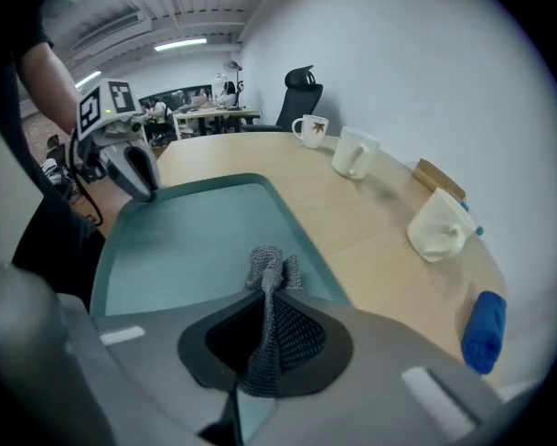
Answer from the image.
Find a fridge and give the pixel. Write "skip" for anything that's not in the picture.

skip

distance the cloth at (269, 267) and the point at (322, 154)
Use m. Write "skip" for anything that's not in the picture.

Around 0.383 meters, point to point.

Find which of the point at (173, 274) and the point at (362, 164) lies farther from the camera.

The point at (362, 164) lies farther out.

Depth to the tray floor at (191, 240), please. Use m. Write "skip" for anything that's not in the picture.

It's roughly 0.143 meters from the lens.

